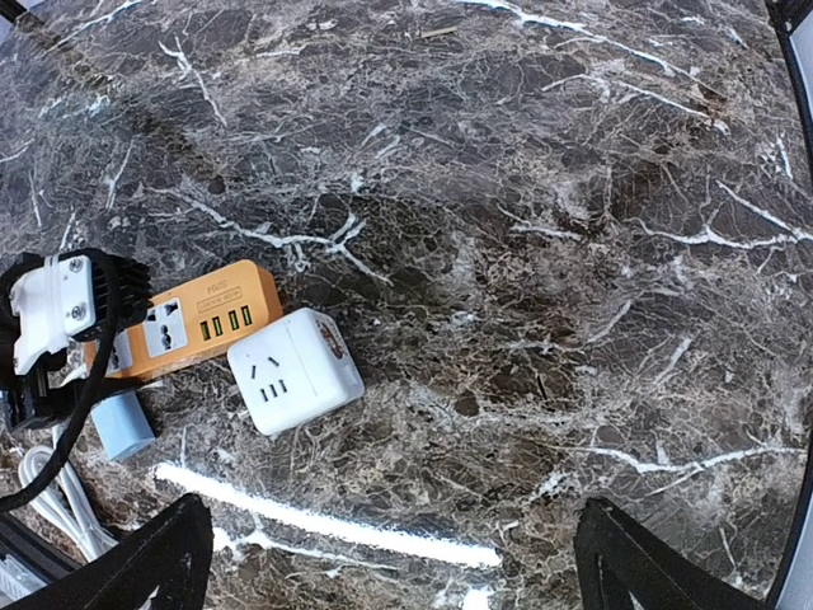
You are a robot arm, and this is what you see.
Q: Tell the distance of the fingers tips to the orange power strip at (196, 318). Round it. Spell it out.
A: Twenty-two centimetres
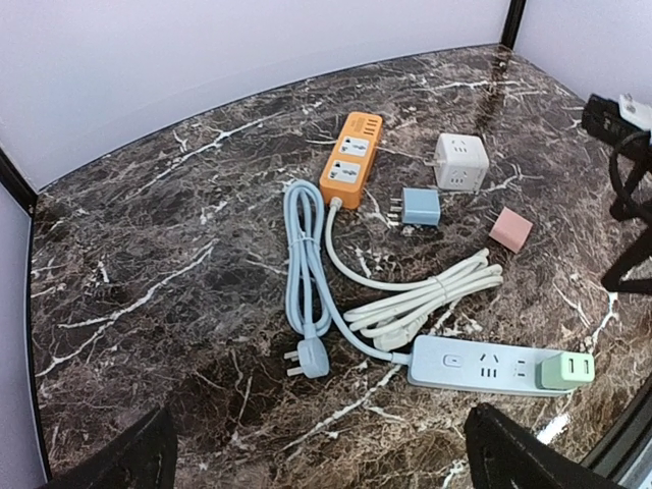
Q: Tell the distance of the fingers tips to the green plug at (566, 371). Round it. Spell it out.
A: Twenty-five centimetres
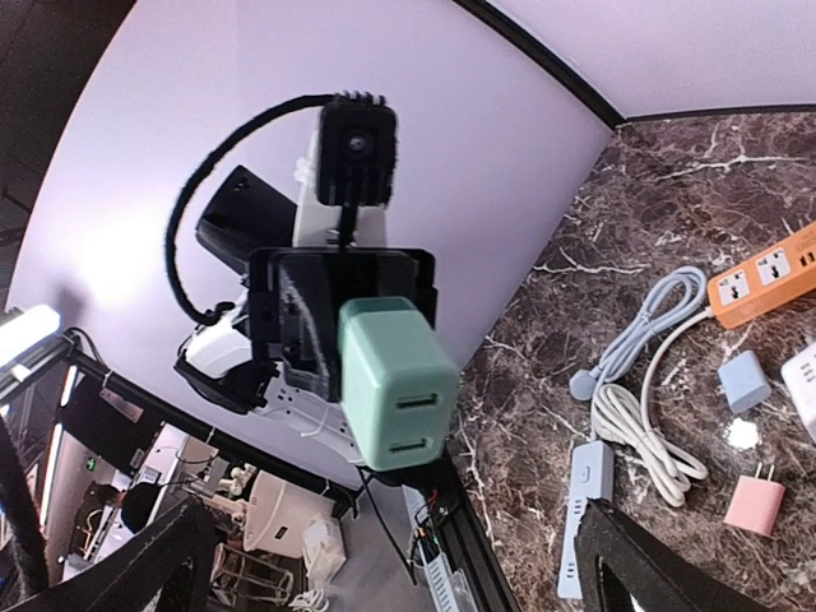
Q: Tell the distance of the fingers tips to the pink charger at (757, 497). Round it. Spell it out.
A: Thirty-four centimetres
